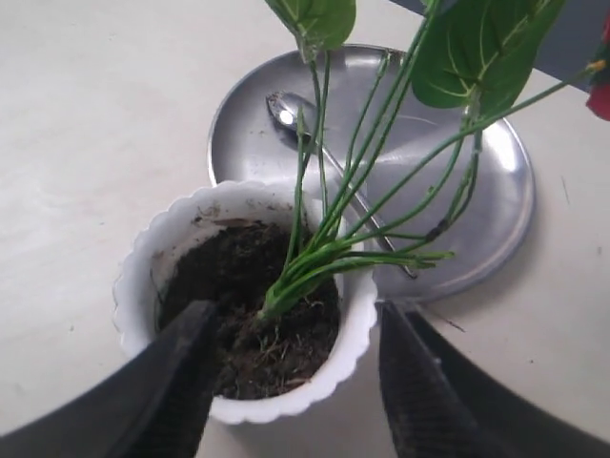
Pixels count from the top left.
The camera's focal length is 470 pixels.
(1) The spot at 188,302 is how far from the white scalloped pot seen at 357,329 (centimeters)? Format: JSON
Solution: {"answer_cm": 9.4}
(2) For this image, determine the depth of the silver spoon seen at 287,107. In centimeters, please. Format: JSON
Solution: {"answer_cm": 39.9}
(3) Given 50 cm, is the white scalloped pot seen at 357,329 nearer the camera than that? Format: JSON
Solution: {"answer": true}
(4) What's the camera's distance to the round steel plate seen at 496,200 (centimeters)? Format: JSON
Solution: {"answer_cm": 37.3}
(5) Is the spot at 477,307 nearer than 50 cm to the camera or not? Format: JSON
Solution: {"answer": true}
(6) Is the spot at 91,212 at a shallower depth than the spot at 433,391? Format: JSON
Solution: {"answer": false}
